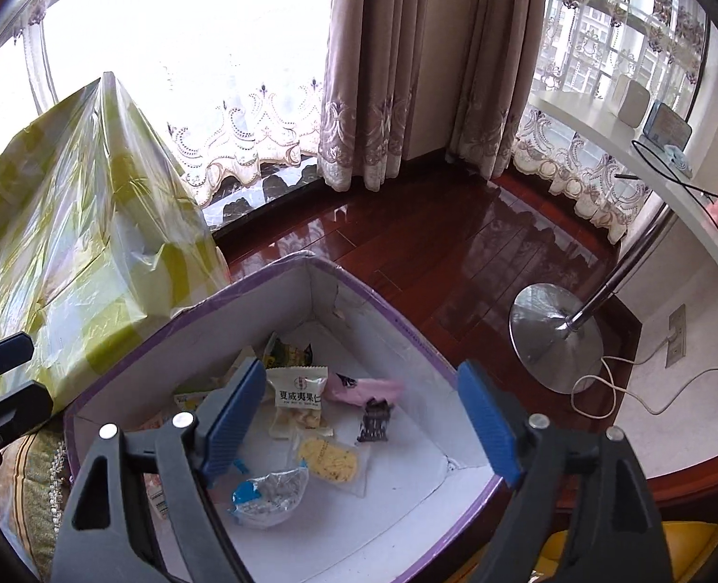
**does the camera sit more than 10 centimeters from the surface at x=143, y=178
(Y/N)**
Y.

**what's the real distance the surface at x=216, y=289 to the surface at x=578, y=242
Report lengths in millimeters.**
1624

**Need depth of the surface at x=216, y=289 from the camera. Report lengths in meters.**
0.364

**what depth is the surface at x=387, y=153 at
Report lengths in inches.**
40.1

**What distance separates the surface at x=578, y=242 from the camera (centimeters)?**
121.2

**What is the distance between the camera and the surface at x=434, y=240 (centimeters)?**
111.1

